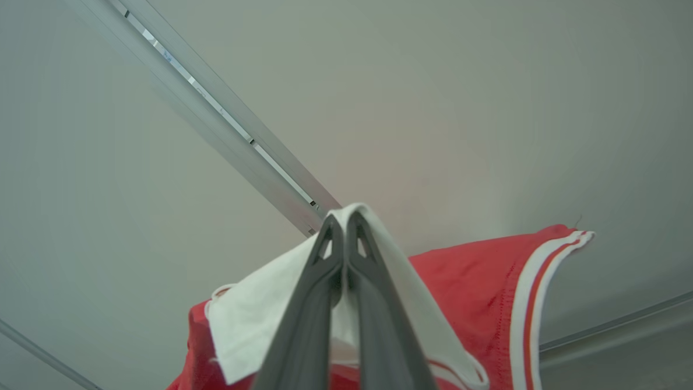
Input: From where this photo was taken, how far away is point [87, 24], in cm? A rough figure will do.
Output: It's roughly 36 centimetres from the lens.
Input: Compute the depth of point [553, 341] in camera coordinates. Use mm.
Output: Roughly 446 millimetres from the viewpoint.
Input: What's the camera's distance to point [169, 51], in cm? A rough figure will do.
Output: About 36 centimetres from the camera.
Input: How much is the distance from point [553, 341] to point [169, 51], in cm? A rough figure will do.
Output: Around 70 centimetres.
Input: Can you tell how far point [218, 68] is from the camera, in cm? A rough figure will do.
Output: Approximately 37 centimetres.
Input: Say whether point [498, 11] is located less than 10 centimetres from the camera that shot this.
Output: No.
